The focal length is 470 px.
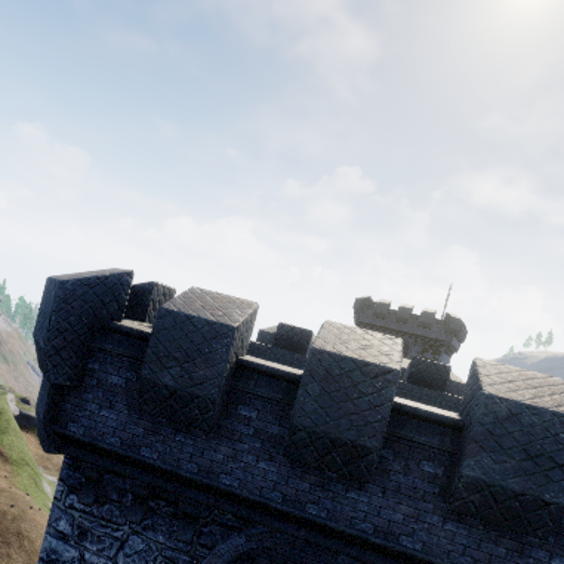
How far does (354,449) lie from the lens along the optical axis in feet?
22.4

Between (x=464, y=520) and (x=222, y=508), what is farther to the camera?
(x=222, y=508)

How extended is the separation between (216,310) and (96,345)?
90.2 inches

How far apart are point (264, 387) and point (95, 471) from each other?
140 inches

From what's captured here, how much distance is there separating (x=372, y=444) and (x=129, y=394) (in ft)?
13.8

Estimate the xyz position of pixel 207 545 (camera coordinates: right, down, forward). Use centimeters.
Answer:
(-132, 474, 780)

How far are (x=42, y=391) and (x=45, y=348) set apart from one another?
4.14 ft

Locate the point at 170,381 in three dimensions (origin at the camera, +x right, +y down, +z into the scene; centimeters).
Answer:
(-179, 165, 735)

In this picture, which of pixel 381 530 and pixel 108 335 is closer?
pixel 381 530

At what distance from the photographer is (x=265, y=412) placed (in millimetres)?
7558

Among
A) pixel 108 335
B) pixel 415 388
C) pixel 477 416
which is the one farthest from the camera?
pixel 415 388

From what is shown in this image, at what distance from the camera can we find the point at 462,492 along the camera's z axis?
21.6ft

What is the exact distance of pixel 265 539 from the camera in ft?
24.9

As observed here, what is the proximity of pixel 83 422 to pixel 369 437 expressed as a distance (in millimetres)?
5013

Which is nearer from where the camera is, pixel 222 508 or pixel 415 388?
pixel 222 508

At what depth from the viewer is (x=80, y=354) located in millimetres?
8109

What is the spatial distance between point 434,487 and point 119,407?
211 inches

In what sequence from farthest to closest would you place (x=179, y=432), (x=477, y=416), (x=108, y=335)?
(x=108, y=335) → (x=179, y=432) → (x=477, y=416)

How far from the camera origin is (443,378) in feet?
55.4

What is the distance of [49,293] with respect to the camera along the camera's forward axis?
8307mm

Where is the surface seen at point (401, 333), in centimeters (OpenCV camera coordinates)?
(1340, 638, 5413)

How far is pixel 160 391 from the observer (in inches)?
292

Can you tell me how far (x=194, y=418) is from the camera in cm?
738
